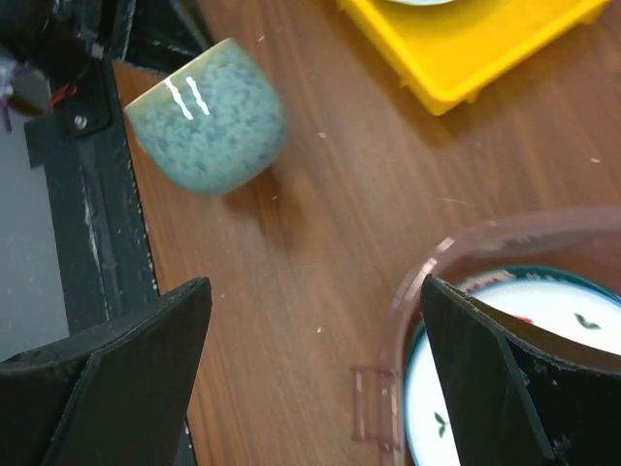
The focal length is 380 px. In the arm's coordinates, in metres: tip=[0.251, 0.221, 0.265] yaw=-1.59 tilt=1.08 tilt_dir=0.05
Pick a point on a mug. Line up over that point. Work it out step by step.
Mug: at (210, 123)
Going straight down, the gripper lands at: (348, 305)
Offset right in the picture ≈ -0.077 m
Offset up in the picture ≈ 0.108 m
Picture right, in the arm's axes = (cos(yaw), sin(yaw)) = (cos(-1.59), sin(-1.59)) = (-0.019, -1.000)
Picture up, in the arm's axes = (-sin(yaw), cos(yaw)) = (1.000, -0.019)
Move = offset right × picture right + offset up × picture up = -0.077 × (-0.019, -1.000) + 0.108 × (1.000, -0.019) = (0.109, 0.075) m
Goal = tip + move = (0.251, 0.221) + (0.109, 0.075) = (0.360, 0.296) m
Distance to move = √(0.109² + 0.075²) = 0.132 m
Already lined up (within 0.02 m)? 0.132 ≥ 0.02, so no
